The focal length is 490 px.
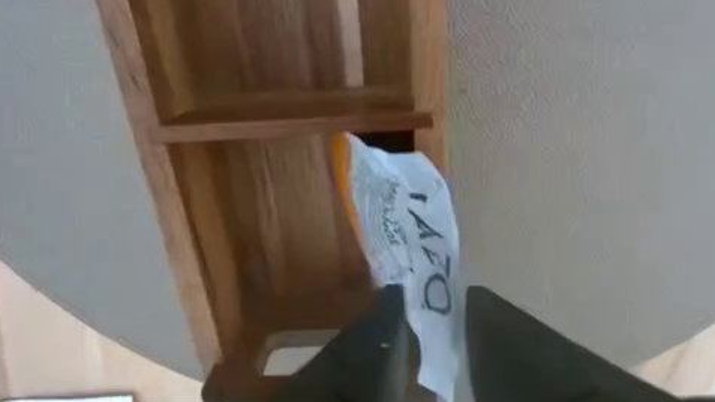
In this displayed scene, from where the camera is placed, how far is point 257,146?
17.0 cm

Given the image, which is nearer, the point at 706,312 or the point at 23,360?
the point at 706,312

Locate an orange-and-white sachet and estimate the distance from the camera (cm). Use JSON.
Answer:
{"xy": [405, 228], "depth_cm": 10.9}

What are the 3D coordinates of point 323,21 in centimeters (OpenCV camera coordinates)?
(-1.0, -5.5, 15.2)

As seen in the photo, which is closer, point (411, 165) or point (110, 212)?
point (411, 165)

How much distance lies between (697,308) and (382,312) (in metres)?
0.18

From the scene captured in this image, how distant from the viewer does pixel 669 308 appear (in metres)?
0.19

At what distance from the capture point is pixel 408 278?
0.11m

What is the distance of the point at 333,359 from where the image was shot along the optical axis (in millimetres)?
69

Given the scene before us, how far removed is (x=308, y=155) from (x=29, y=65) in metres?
0.10

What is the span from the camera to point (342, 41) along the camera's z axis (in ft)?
0.50

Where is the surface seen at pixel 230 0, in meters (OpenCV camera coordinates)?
(-0.038, -0.060, 0.152)

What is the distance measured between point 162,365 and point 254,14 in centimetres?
15.9

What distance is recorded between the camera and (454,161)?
6.89 inches

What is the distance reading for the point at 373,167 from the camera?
0.11 m

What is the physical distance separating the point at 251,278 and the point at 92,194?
7.2 cm

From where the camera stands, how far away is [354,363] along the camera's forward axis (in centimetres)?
6.8

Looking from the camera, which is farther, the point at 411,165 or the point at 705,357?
the point at 705,357
